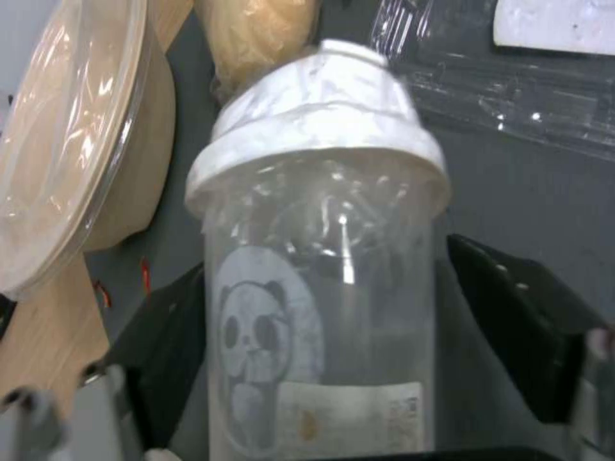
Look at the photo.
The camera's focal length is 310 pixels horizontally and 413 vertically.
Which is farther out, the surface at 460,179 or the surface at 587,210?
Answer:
The surface at 460,179
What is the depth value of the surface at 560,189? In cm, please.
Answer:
Roughly 12.5 centimeters
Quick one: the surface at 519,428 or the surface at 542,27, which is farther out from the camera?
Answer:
The surface at 542,27
